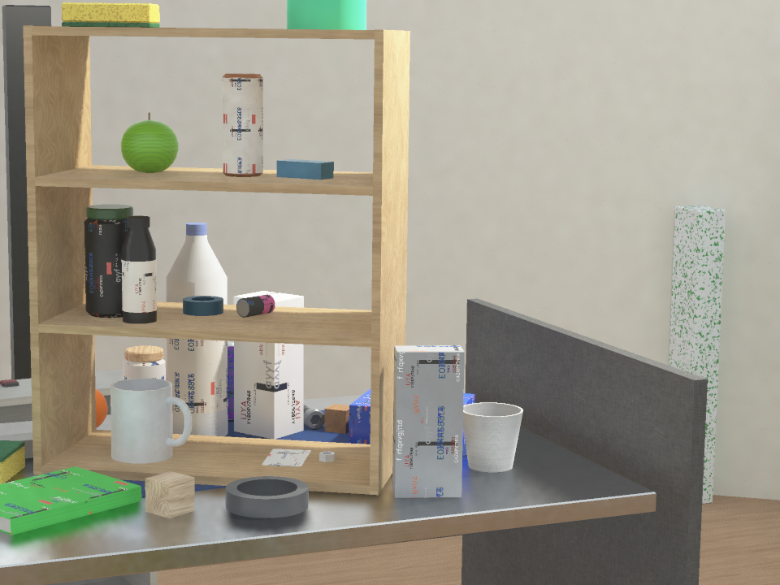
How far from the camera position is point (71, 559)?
1.794 m

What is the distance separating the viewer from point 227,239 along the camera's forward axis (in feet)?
18.328

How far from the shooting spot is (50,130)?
6.918ft

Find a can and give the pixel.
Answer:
[242, 124]

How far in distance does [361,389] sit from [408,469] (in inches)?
138.35

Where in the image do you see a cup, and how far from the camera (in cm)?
(491,435), 215.4 cm

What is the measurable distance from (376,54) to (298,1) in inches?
5.75

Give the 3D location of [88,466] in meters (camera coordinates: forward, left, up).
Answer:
(2.124, 0.401, -0.232)

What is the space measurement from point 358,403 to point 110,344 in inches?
141.39

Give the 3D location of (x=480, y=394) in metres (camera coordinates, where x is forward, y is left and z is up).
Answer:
(2.666, -0.151, -0.170)

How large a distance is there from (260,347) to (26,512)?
0.518 meters

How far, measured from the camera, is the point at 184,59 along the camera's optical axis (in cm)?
552.7

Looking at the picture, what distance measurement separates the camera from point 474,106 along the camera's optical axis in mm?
5302

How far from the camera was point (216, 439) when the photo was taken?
2279 mm

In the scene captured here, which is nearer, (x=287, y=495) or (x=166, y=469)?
(x=287, y=495)

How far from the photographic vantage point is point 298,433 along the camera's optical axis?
2.364 meters

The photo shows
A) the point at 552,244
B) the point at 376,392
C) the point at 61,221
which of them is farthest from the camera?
the point at 552,244

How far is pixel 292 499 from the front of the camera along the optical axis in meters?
1.960

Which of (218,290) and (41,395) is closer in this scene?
(41,395)
